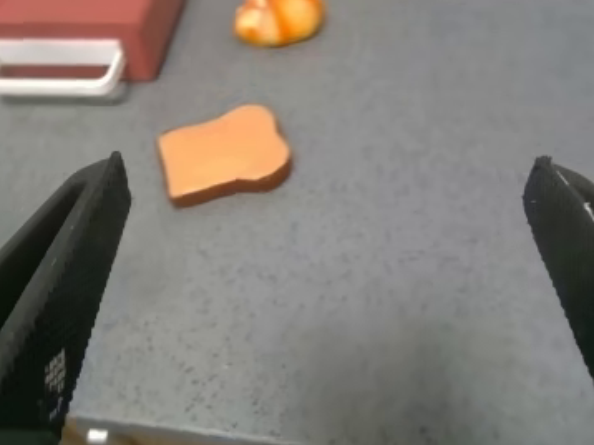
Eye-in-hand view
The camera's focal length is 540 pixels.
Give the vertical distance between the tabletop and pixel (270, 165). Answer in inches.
Approx. 0.9 inches.
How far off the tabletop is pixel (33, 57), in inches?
Approx. 1.5 inches.
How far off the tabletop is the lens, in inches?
Approx. 15.8 inches.
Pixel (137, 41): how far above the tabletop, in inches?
Approx. 2.3 inches.
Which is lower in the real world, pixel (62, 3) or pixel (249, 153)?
Pixel (249, 153).
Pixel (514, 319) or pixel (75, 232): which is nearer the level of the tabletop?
Pixel (514, 319).
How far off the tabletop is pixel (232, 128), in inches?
Approx. 0.9 inches.
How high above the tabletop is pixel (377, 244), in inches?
Approx. 0.0 inches.
